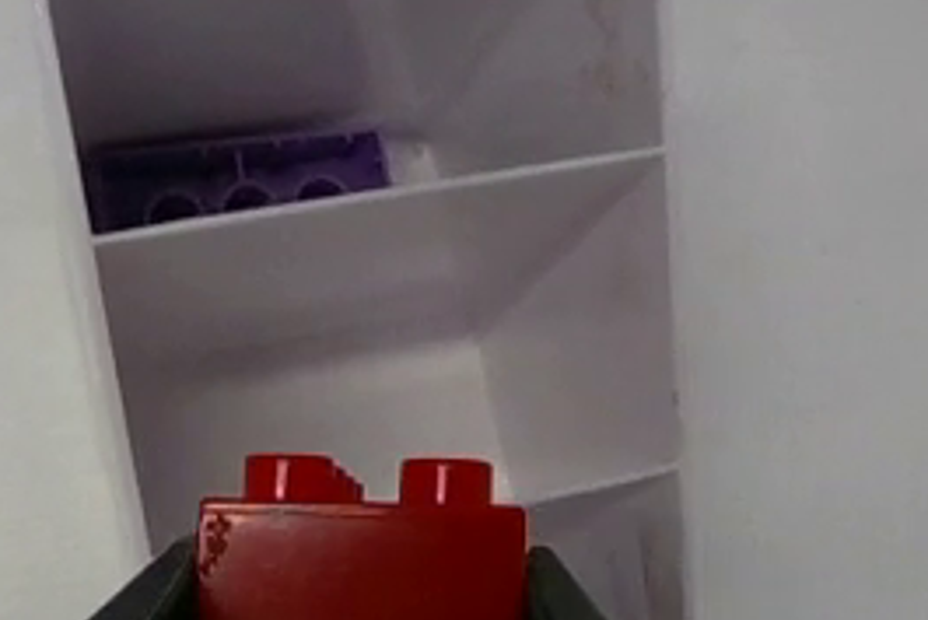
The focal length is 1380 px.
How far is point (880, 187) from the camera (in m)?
0.362
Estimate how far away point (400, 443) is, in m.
0.319
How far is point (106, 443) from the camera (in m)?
0.304
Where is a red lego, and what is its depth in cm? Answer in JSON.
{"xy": [341, 597], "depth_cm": 12.8}
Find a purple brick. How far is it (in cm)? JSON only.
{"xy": [180, 176], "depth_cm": 29.4}
